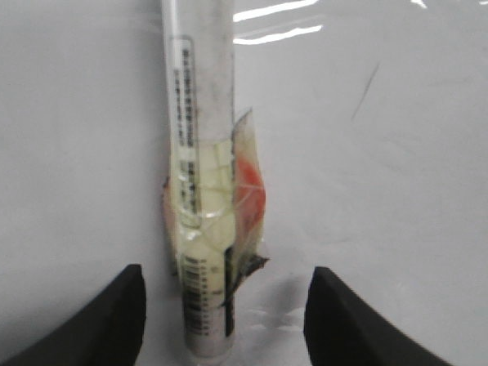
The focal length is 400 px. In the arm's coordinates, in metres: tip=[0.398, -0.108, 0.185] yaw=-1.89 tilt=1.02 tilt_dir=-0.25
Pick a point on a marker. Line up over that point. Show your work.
Marker: pixel (202, 163)
Where the gripper would land: (225, 294)
Gap right in the image ≈ -0.002 m
Gap up in the image ≈ 0.013 m
Image right, in the arm's axes = (cos(yaw), sin(yaw)) = (cos(-1.89), sin(-1.89)) = (-0.314, -0.949)
Image up, in the arm's axes = (-sin(yaw), cos(yaw)) = (0.949, -0.314)
Move = gap right * image right + gap up * image up = -0.002 * (-0.314, -0.949) + 0.013 * (0.949, -0.314) = (0.013, -0.002) m
New position = tip + move = (0.398, -0.108) + (0.013, -0.002) = (0.411, -0.110) m
Distance to move = sqrt(0.013^2 + (-0.002)^2) = 0.013 m
Already lined up (within 0.02 m)? 0.013 < 0.02, so yes
